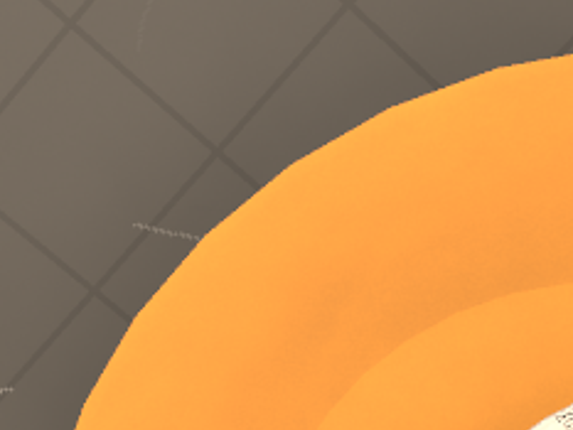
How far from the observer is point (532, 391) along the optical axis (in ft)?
0.783

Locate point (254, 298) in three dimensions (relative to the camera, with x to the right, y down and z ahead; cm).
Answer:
(-0.6, 1.5, 21.3)

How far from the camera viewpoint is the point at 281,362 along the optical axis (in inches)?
8.84

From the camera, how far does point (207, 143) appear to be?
22.4 cm

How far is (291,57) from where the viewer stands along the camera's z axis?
0.223 m

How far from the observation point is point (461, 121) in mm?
207

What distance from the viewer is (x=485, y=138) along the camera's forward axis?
21.1 cm

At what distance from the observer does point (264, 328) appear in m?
0.218

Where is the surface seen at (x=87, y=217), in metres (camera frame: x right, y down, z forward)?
(-0.038, 0.000, 0.224)

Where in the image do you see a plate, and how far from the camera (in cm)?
[448,291], 23.0 cm

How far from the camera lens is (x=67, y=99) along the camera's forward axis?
219 millimetres
